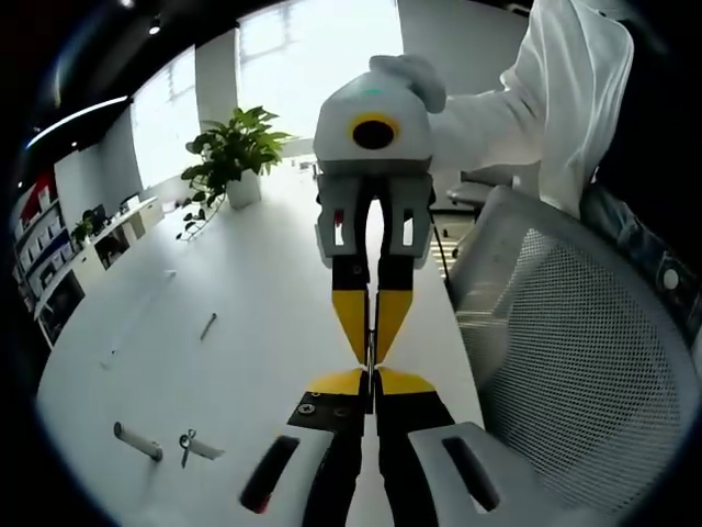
What's the length of the vector from the point at 250,234 to the point at 420,276 in centimetres? A rough figure will do. Format: JSON
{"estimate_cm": 42}

how far away is the point at 420,276 from the camera in this shot
Answer in centimetres. A rough figure will do. Format: JSON
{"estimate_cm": 35}

Ranking the point at 304,74 and the point at 283,177 by distance from the camera, which comes out farther? Format: JSON
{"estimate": "point at 304,74"}

Please tell me whether the point at 507,350 or the point at 455,413 is farther from the camera. Format: JSON
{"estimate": "point at 507,350"}

The point at 250,234 is how far from the camera in centimetres? A rough figure will do. Format: JSON
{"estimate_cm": 52}

Estimate the distance between the camera and the point at 338,98. Answer in centimetres. A rough figure will do. Format: JSON
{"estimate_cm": 10}

